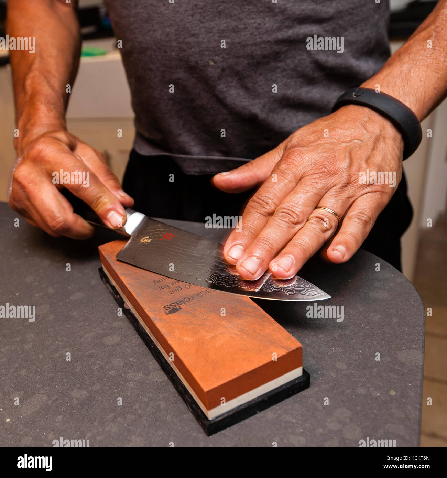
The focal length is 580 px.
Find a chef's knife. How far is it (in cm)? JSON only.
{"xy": [196, 259], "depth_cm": 50.6}
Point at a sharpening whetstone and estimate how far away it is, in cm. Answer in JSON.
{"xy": [207, 343], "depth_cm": 41.7}
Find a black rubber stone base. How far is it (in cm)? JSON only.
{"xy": [188, 398], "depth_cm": 41.4}
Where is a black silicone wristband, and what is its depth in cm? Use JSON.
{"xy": [389, 112], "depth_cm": 52.6}
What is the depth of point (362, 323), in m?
0.469
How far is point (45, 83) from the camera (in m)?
0.693
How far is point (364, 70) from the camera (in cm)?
64.5
